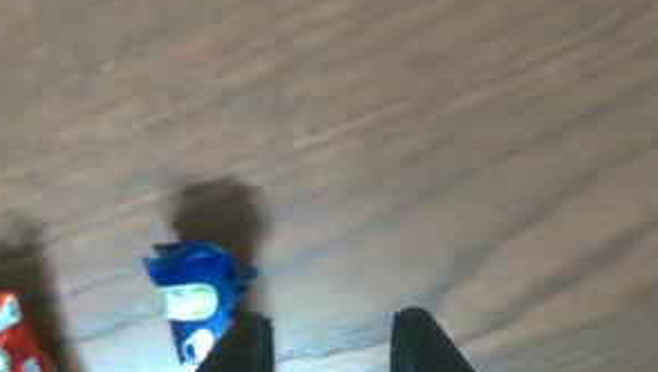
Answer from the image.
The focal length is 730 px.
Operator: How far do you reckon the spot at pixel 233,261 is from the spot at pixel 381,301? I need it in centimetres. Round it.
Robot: Around 6 centimetres.
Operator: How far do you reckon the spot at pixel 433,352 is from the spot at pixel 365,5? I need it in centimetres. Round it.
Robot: Around 18 centimetres.
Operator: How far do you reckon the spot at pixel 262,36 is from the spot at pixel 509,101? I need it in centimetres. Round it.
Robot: Around 9 centimetres.
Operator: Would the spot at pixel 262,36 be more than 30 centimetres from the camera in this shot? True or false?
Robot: False.
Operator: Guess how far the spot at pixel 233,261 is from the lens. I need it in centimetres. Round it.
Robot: Around 23 centimetres.
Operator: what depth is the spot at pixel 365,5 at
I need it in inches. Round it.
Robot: Around 10 inches.
